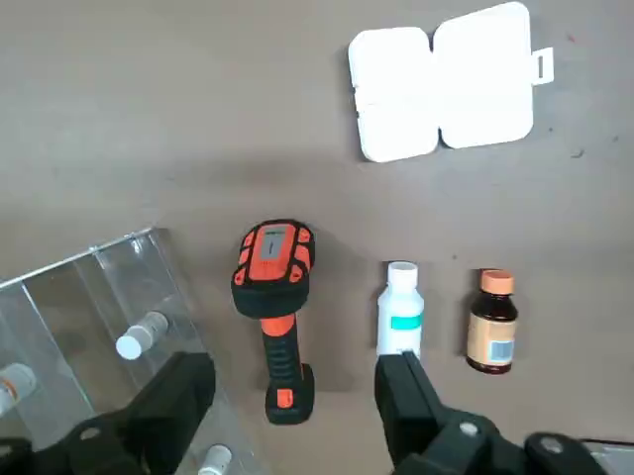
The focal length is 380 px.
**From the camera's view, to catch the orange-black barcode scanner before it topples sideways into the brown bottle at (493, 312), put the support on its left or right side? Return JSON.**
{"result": "right"}

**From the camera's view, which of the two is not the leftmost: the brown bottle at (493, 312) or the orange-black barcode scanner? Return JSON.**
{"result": "the brown bottle"}

